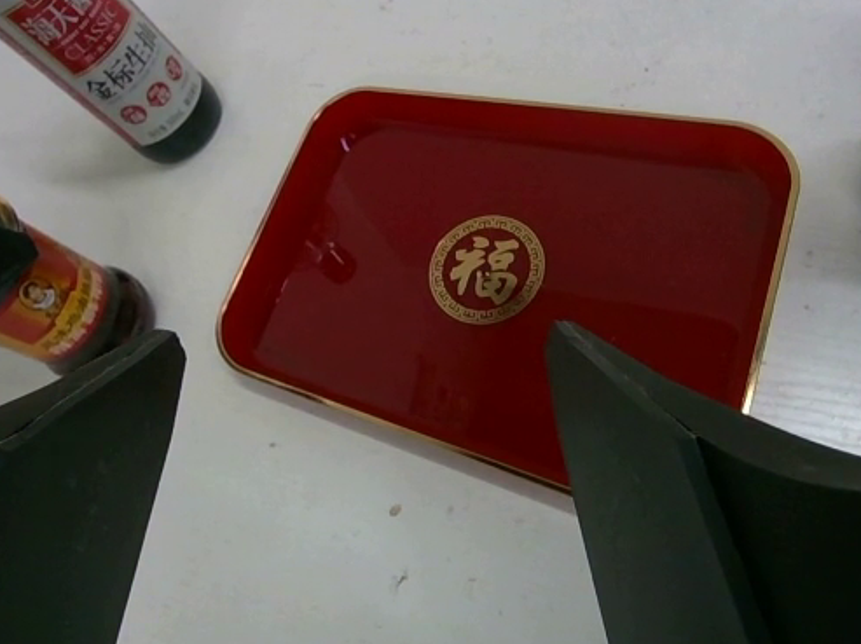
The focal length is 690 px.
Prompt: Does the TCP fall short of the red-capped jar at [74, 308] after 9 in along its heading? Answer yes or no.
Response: No.

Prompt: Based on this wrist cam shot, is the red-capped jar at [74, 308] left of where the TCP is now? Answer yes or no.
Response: Yes.

